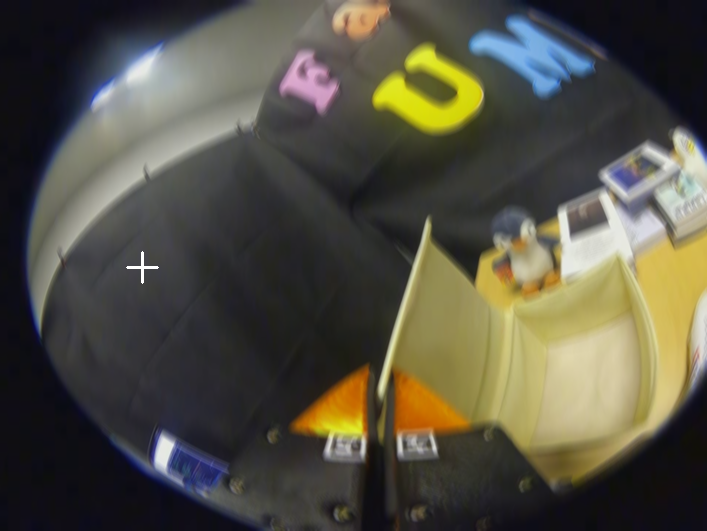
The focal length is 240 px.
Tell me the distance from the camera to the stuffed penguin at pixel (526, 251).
16.5 inches.
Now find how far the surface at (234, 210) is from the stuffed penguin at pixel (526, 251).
37.0 inches.
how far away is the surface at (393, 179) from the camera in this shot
35.5 inches.
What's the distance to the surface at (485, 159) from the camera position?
24.8 inches.
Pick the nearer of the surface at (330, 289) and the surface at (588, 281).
The surface at (588, 281).
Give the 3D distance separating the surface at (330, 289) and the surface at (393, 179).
21.6 inches.
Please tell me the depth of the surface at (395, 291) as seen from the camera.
38.7 inches.
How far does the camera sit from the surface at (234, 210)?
32.4 inches.
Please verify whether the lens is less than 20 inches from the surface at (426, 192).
No.
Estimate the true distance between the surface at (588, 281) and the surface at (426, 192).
29.2 inches.
